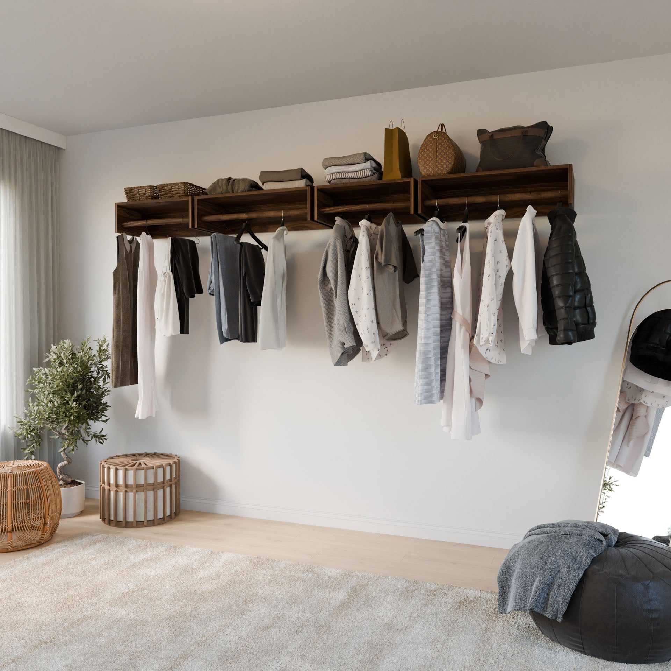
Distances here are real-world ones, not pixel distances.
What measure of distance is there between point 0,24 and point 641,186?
311 centimetres

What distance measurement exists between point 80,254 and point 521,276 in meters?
3.02

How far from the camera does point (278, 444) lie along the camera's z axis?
3666 mm

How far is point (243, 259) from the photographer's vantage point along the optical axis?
131 inches

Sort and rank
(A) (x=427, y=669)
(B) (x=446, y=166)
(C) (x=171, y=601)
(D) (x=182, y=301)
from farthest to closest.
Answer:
(D) (x=182, y=301), (B) (x=446, y=166), (C) (x=171, y=601), (A) (x=427, y=669)

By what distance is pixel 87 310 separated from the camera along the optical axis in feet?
13.6

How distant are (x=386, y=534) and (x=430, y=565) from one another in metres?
0.49

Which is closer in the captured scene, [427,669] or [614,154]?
[427,669]

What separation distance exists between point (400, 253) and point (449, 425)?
35.3 inches

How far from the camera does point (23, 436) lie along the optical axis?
367cm

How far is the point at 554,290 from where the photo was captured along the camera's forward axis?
2.67m

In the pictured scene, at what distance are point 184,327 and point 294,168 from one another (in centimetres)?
118

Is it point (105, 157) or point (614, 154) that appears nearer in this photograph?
point (614, 154)

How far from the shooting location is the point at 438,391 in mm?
2873

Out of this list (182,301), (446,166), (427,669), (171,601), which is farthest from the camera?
(182,301)

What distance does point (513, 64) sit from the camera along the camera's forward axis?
3049mm

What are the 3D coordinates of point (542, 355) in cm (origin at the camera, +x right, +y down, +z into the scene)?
(109, 10, 313)

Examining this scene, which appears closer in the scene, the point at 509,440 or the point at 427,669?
the point at 427,669

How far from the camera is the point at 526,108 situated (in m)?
3.15

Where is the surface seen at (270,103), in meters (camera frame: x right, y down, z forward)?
(-0.39, -1.40, 3.58)

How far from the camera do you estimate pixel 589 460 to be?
306cm

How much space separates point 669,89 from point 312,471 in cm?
278

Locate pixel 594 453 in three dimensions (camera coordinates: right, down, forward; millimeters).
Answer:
(1328, 607, 3049)
